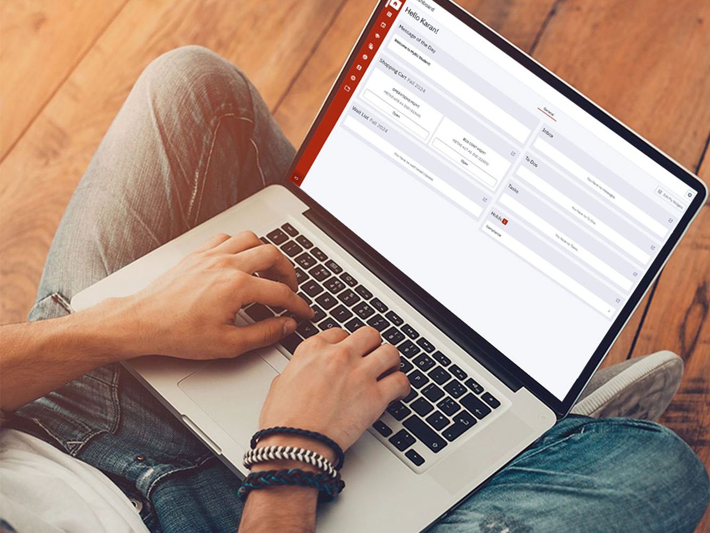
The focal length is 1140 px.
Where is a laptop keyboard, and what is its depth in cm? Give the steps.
Location: (419, 354)
Endpoints: (268, 234), (462, 436)
Size in pixels = √((462 - 268)² + (436 - 234)²) = 280 px
True size ≈ 25.7 cm
Depth = focal length × true size / size in pixels = 1140 × 25.7 / 280 = 104.6 cm
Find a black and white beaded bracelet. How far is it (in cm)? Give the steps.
Location: (289, 455)
Endpoints: (245, 453), (337, 470)
Size in pixels = √((337 - 245)² + (470 - 453)²) = 94 px
True size ≈ 7.8 cm
Depth = focal length × true size / size in pixels = 1140 × 7.8 / 94 = 94.6 cm
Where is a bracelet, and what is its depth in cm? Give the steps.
Location: (294, 479)
Endpoints: (243, 480), (343, 483)
Size in pixels = √((343 - 243)² + (483 - 480)²) = 100 px
True size ≈ 8.2 cm
Depth = focal length × true size / size in pixels = 1140 × 8.2 / 100 = 93.5 cm
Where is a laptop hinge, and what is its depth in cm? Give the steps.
Location: (413, 298)
Endpoints: (305, 210), (519, 388)
Size in pixels = √((519 - 305)² + (388 - 210)²) = 278 px
True size ≈ 26.5 cm
Depth = focal length × true size / size in pixels = 1140 × 26.5 / 278 = 108.7 cm
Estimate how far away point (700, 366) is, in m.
1.36
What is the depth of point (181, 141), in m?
1.12
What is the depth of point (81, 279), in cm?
107.7
